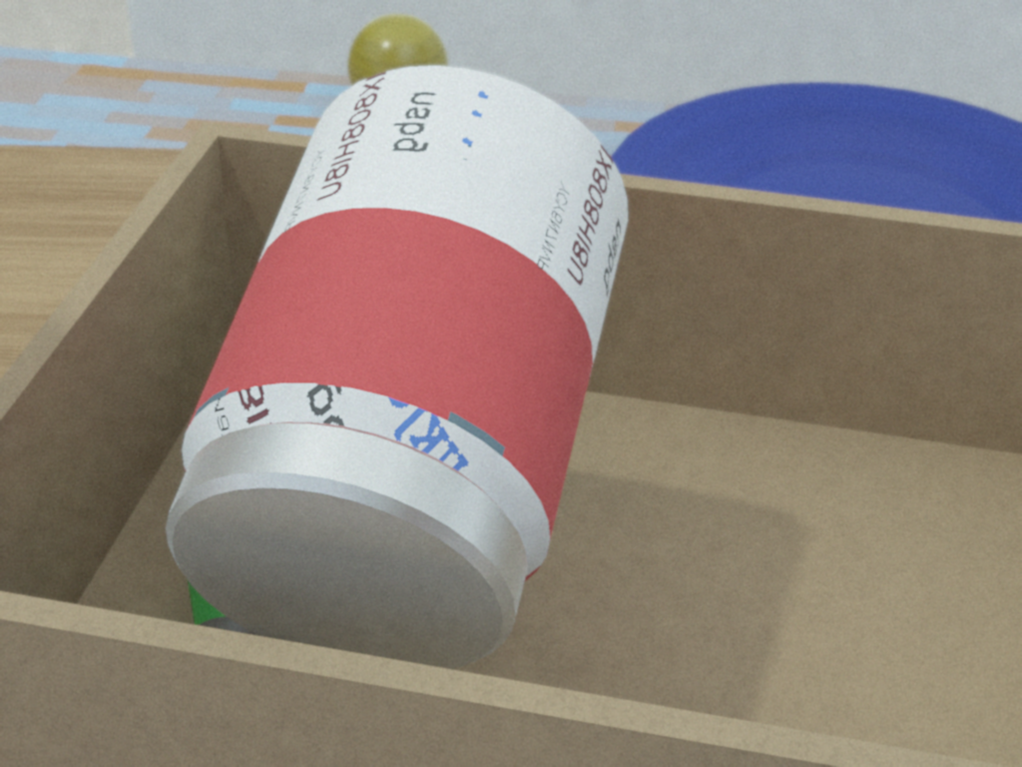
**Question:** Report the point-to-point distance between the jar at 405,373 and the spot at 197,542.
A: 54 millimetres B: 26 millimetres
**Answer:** A

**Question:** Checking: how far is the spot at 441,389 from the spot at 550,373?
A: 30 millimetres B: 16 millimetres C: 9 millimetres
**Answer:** A

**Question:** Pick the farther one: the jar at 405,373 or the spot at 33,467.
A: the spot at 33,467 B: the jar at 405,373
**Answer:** A

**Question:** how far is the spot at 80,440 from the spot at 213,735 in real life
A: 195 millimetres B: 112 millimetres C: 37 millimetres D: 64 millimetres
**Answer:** B

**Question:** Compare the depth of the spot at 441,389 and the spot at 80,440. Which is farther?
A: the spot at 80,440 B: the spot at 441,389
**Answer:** A

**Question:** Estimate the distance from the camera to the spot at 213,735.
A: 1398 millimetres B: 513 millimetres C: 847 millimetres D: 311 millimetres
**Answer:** D

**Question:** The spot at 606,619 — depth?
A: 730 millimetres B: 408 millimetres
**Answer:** B

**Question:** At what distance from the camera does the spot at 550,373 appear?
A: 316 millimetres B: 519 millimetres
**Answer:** A

